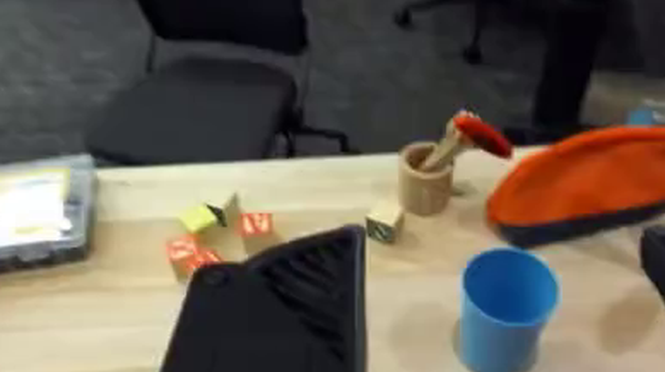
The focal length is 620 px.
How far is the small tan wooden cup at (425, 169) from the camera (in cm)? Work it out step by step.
Actual span ~ 7.9 cm
Edges: (425, 142), (425, 214)
Span in pixels = 214 - 142 = 72 px
Depth = focal length * actual span / span in pixels = 620 * 7.9 / 72 = 68.0 cm
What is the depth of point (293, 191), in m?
0.710
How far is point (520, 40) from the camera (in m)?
2.599
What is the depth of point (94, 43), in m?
2.614
